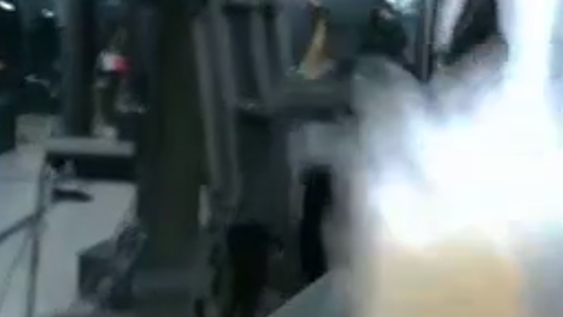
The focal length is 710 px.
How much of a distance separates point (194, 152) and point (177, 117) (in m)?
0.028

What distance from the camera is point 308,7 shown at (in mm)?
3530

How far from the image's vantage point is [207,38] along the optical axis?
0.367 m

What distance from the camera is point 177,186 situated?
1.644 ft

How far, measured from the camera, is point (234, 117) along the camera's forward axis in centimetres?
35.8

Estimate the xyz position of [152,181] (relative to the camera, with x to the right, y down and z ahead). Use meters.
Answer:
(-0.083, 0.016, 0.497)

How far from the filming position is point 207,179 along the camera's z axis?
0.359 m

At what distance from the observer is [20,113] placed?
6056mm

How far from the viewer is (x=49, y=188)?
1313mm

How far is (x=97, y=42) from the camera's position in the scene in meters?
1.282

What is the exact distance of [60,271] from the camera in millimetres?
3632

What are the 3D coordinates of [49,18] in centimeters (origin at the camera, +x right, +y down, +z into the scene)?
(-174.4, -107.4, 587.6)

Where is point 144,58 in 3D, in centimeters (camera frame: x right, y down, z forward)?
(-8.3, -6.2, 46.8)
